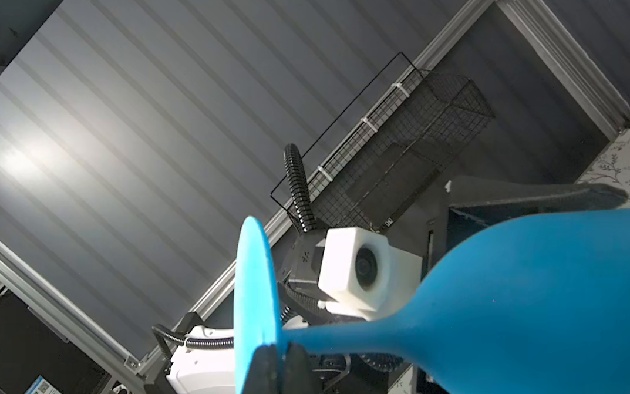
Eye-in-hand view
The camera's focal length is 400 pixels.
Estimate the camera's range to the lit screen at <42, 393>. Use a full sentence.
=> In camera coordinates, the lit screen at <42, 393> has a depth of 32.5 in.
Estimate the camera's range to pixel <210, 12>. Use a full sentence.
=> In camera coordinates, pixel <210, 12> has a depth of 27.1 in.
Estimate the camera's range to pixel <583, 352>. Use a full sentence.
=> In camera coordinates, pixel <583, 352> has a depth of 4.1 in.
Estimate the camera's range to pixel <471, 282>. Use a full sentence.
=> In camera coordinates, pixel <471, 282> has a depth of 4.5 in.
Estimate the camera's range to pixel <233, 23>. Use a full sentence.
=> In camera coordinates, pixel <233, 23> has a depth of 27.6 in.
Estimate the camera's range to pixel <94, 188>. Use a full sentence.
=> In camera coordinates, pixel <94, 188> has a depth of 28.3 in.
